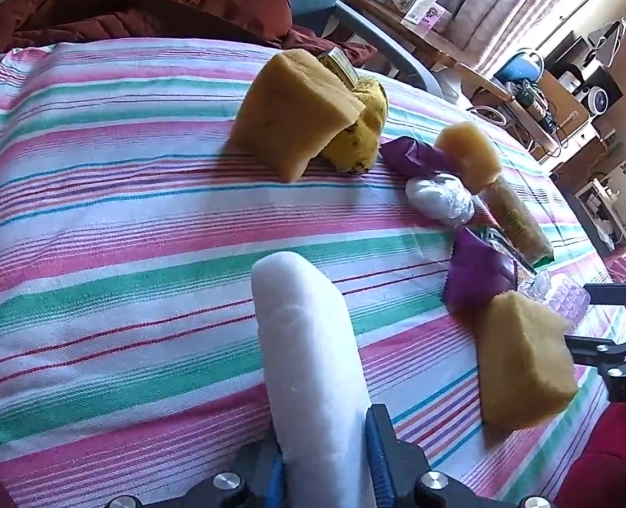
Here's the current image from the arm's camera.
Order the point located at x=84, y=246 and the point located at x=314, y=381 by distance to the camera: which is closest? the point located at x=314, y=381
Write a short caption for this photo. A gripper holds a long white object above a striped cloth scattered with sponge-like blocks and wrapped items.
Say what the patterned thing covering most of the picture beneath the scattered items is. A striped cloth
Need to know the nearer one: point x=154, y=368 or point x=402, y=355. point x=154, y=368
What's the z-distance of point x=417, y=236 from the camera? 24.6 cm
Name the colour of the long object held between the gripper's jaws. White
